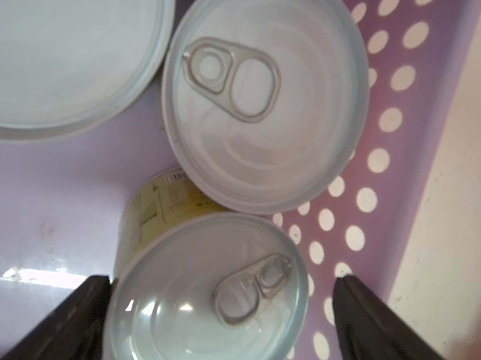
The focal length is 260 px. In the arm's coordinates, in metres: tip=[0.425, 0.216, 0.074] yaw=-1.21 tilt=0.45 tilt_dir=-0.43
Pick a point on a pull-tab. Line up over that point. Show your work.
Pull-tab: pixel (213, 54)
Spot straight below the gripper: (230, 291)
Error right in the picture ≈ -0.007 m
Error up in the picture ≈ 0.077 m
Picture right, in the arm's axes = (cos(yaw), sin(yaw)) = (cos(-1.21), sin(-1.21)) = (0.353, -0.936)
Picture up, in the arm's axes = (-sin(yaw), cos(yaw)) = (0.936, 0.353)
Move = error right * picture right + error up * picture up = -0.007 * (0.353, -0.936) + 0.077 * (0.936, 0.353) = (0.070, 0.034) m
Target = tip + move = (0.425, 0.216) + (0.070, 0.034) = (0.495, 0.250) m
Length of the move = sqrt(0.070^2 + 0.034^2) = 0.078 m
Lined up before the move (within 0.02 m)? 0.078 >= 0.02, so no
